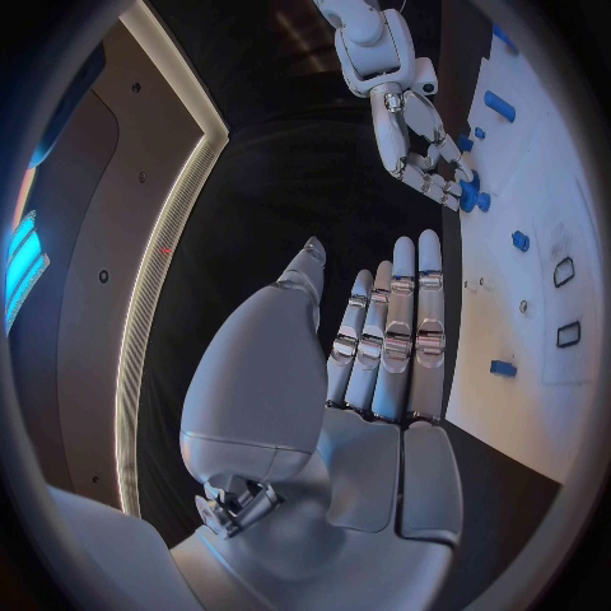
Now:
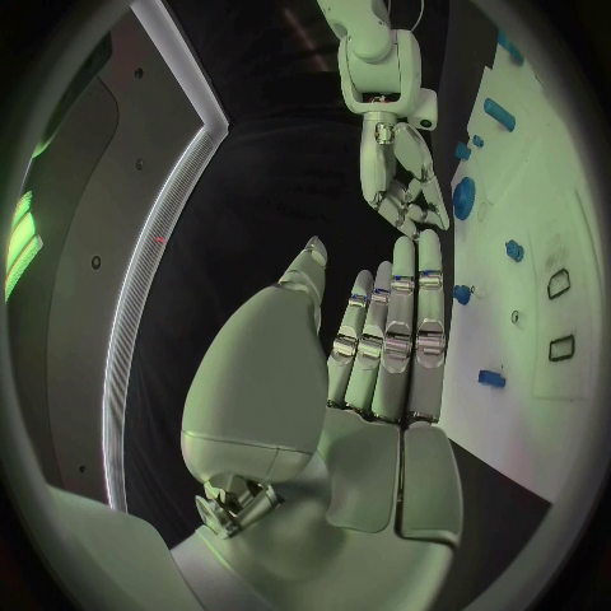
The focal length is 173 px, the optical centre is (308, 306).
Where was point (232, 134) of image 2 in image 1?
[232, 141]
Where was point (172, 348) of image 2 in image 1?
[182, 356]
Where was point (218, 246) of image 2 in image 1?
[223, 252]
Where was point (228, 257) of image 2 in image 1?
[234, 263]
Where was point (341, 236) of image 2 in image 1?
[346, 234]
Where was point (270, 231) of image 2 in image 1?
[275, 234]
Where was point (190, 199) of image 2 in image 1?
[193, 208]
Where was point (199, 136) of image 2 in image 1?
[200, 146]
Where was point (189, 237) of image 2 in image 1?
[194, 246]
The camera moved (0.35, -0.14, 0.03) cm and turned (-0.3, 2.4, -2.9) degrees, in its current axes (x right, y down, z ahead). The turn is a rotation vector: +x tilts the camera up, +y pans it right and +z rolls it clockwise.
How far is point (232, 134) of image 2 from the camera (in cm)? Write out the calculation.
Match in image 1: (232, 141)
Lens distortion: too large to triangulate
Estimated depth ≈ 113.0 cm
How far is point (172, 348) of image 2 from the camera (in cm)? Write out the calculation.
Match in image 1: (182, 356)
Lens distortion: too large to triangulate
Estimated depth ≈ 74.4 cm
